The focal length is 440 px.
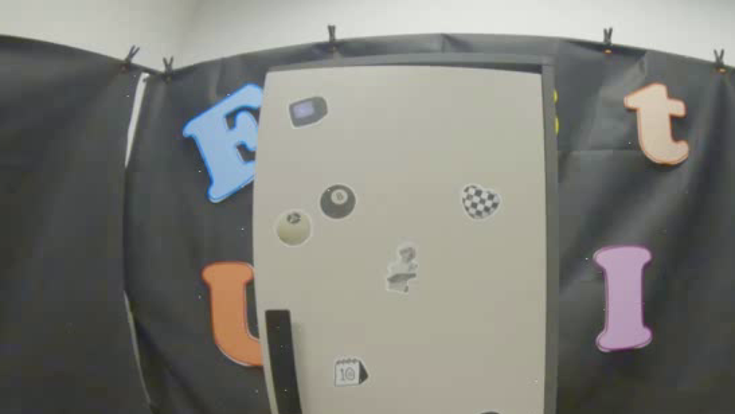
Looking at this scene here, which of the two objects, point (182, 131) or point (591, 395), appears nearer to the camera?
point (591, 395)

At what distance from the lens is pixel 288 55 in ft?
4.262

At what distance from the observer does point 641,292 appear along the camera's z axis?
0.958 metres

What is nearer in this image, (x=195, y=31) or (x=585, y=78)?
(x=585, y=78)

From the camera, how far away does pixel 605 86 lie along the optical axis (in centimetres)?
108.7

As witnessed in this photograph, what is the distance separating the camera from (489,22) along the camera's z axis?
120.6cm

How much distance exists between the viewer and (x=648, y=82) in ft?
3.466

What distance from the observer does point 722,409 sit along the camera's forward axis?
825 millimetres

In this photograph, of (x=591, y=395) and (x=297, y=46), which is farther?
(x=297, y=46)

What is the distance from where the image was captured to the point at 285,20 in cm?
138.8

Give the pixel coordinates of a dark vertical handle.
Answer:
[284,362]

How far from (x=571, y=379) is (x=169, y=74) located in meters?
1.701

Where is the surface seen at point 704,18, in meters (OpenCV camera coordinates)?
(1.014, -0.840, 1.045)

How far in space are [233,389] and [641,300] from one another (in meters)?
1.136

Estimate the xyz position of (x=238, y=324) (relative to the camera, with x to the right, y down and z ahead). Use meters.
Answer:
(-0.354, 0.330, 1.100)

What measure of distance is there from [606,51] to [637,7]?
27.4 centimetres

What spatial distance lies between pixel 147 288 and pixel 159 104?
2.225 feet

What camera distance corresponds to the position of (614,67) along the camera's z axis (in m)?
1.094

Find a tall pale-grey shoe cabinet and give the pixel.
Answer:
(405, 303)
